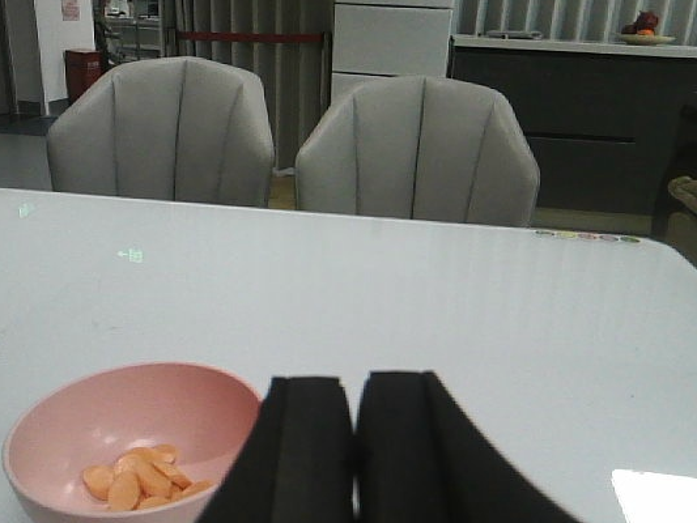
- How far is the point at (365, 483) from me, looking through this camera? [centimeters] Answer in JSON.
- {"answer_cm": 9.3}
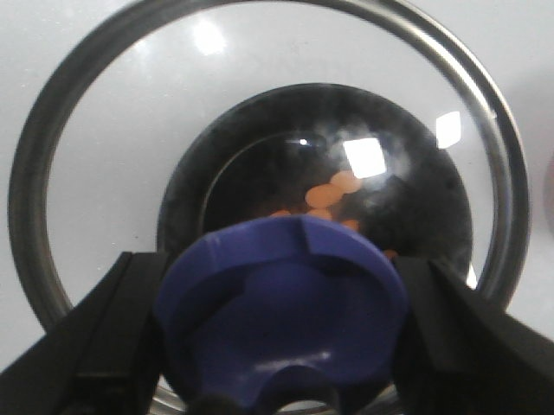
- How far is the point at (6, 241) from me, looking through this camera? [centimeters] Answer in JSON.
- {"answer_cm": 31.2}
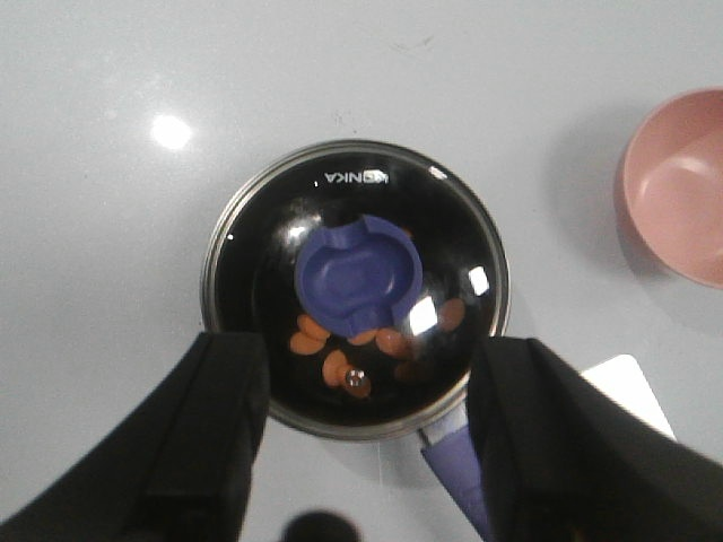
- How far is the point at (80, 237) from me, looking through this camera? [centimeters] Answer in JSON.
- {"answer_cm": 40.7}
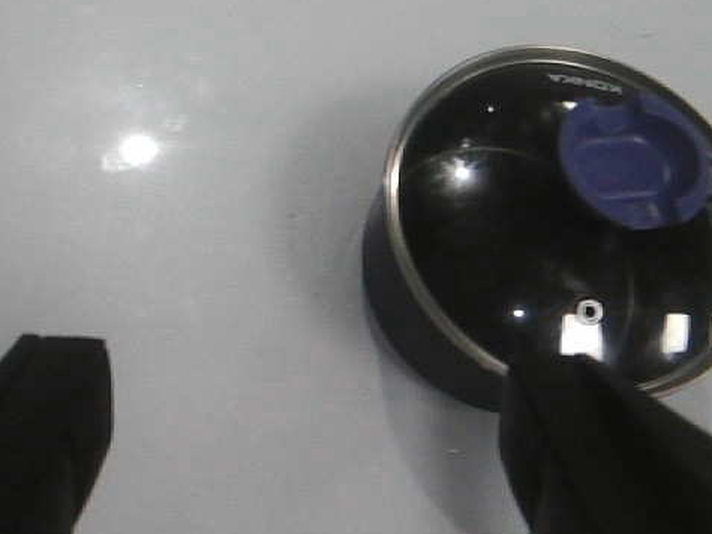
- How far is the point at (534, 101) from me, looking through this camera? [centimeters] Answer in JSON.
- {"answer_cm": 35.1}
